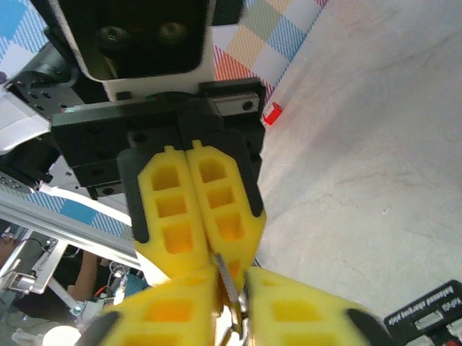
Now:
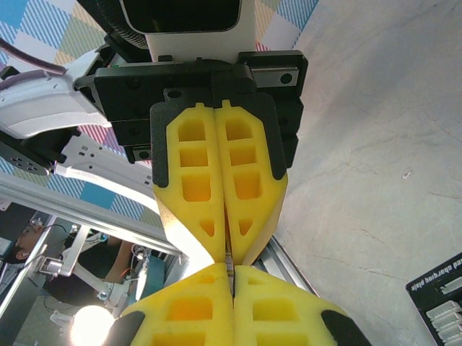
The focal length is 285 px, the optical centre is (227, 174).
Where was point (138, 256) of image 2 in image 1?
[116, 273]
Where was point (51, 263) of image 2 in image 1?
[23, 279]
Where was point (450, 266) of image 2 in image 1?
[423, 302]
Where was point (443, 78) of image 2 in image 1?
[418, 123]
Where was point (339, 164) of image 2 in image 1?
[323, 195]
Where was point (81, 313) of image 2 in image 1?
[50, 333]
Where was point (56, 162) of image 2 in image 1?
[42, 182]
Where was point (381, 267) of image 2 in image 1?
[360, 299]
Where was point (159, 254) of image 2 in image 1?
[138, 272]
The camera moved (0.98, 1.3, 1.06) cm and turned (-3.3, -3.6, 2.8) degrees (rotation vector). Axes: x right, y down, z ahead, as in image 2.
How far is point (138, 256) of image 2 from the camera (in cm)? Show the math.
Same point in image 1: (116, 273)
Lens distortion: small
Without the rotation = (116, 273) rotated by (3.3, 3.6, -2.8) degrees = (142, 258)
Shift in x = 142 - 138 = 4 px, too small to triangulate
Depth by eye ~ 100.0 cm
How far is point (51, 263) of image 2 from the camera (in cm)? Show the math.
Same point in image 1: (23, 279)
Lens distortion: small
Without the rotation = (23, 279) rotated by (3.3, 3.6, -2.8) degrees = (57, 266)
Shift in x = 57 - 51 = 6 px, too small to triangulate
Depth by eye ~ 83.0 cm
